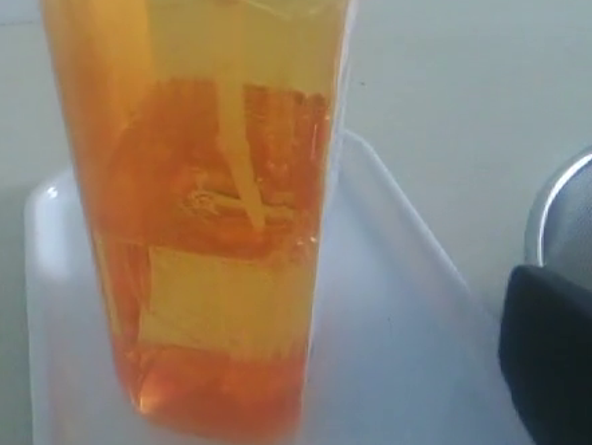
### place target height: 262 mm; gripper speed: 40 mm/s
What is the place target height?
The place target height is 262 mm.

### Which of the two, point <501, 377> or point <366, 241>, is further from the camera?
point <366, 241>

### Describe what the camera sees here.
A clear container of orange liquid stands on a pale tray, which rests on a light surface. At the right edge there is a dark, blurry shape in front of part of a round object with a metallic rim.

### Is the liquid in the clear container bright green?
No, it's orange.

### What is the distance between the camera and point <541, 114> in millimeters? Number only.
454

### whether point <344, 323> is farther from the viewer than point <520, 172>
True or false?
false

### Range to the tray at <389, 306> in millimeters? Number only.
333

